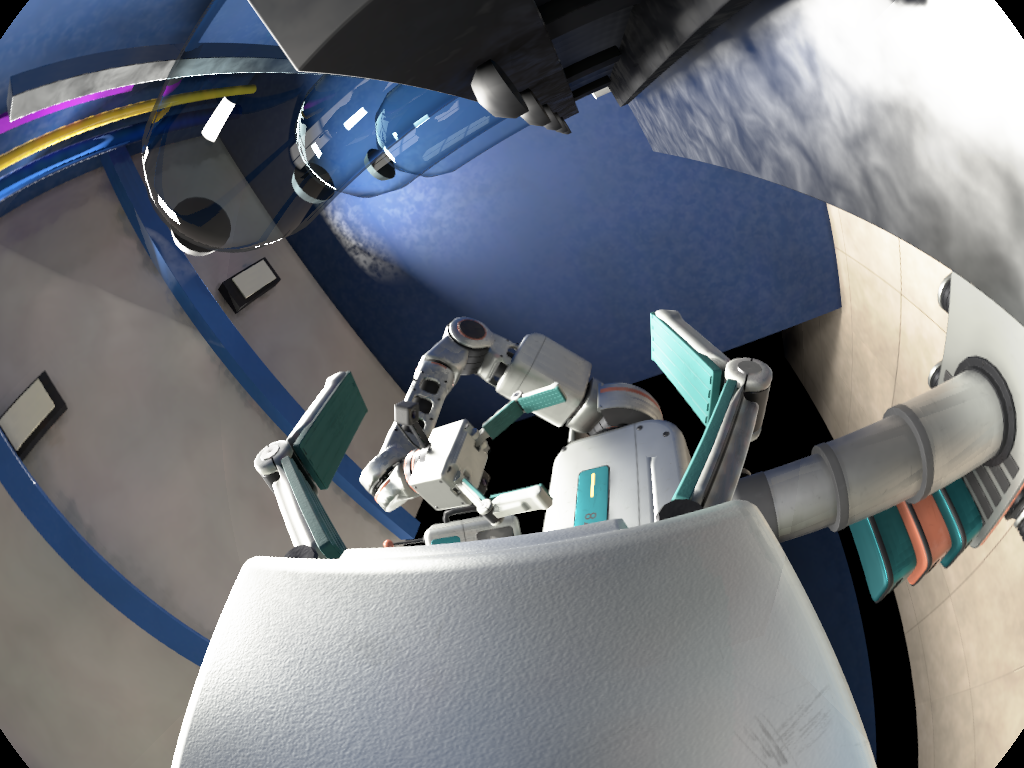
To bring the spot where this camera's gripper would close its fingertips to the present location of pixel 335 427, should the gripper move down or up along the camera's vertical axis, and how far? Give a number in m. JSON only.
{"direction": "down", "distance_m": 0.029}

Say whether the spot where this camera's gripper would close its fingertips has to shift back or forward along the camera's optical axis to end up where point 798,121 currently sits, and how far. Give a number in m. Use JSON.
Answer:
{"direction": "forward", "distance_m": 0.033}

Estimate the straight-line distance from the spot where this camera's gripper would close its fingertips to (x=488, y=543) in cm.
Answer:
11.8

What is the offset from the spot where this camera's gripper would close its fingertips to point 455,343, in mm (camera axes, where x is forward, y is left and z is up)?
(527, 102, 67)

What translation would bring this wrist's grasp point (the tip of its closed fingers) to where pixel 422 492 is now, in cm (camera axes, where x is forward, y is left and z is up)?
(25.3, 10.2, -14.0)

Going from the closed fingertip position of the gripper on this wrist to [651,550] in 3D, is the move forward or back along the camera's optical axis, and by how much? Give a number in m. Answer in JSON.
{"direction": "back", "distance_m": 0.126}

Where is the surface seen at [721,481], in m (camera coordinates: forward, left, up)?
(0.080, -0.052, -0.024)

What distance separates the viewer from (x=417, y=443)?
52.9 centimetres

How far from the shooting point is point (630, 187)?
155.9 cm

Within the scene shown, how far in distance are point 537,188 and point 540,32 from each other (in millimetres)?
1628

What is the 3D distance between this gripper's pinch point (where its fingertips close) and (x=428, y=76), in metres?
0.204

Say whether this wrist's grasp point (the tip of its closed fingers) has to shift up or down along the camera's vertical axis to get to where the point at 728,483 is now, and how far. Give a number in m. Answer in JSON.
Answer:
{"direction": "down", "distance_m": 0.035}

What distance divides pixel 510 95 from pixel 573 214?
164.7 cm

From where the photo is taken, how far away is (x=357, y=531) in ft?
6.334

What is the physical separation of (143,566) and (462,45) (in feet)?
6.241

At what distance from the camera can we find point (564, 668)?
0.034 metres

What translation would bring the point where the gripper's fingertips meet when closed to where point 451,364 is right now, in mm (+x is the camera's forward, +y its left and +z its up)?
(487, 103, 25)

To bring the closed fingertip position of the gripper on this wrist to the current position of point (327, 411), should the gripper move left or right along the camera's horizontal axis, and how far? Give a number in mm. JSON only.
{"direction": "left", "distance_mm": 72}

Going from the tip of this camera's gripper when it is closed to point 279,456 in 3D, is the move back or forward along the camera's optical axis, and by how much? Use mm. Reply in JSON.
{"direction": "back", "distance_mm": 57}

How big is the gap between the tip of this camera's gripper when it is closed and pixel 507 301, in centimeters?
195.9
